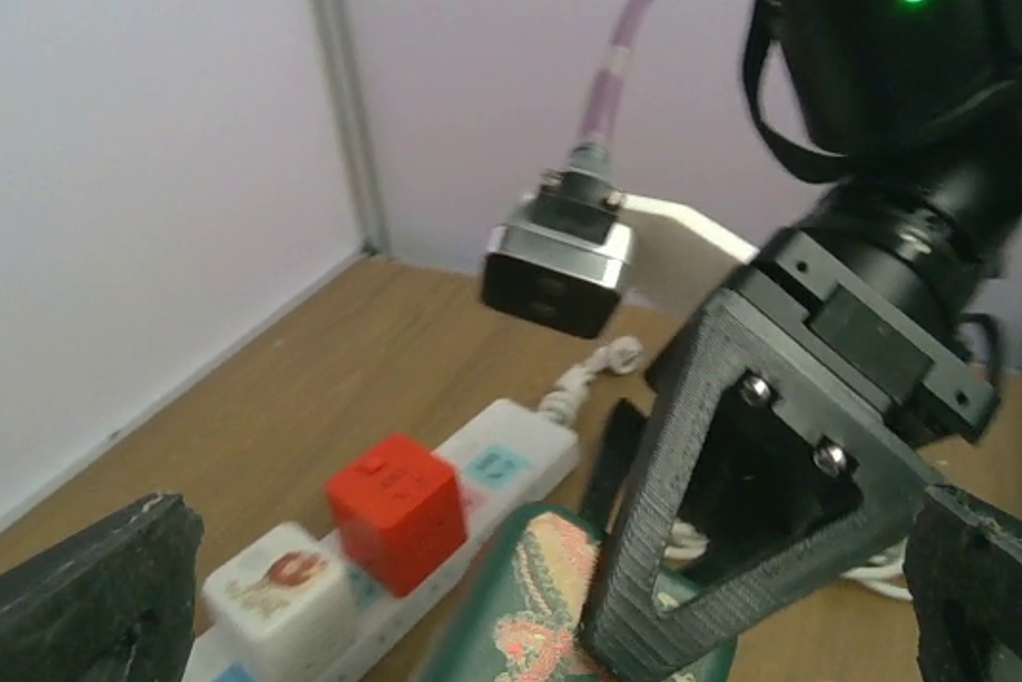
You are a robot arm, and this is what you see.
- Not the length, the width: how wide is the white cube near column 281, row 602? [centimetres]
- 6.7 cm
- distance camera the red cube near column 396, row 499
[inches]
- 16.9 in
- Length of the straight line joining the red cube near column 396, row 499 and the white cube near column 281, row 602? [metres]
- 0.082 m
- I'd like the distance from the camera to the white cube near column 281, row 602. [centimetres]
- 37.1 cm
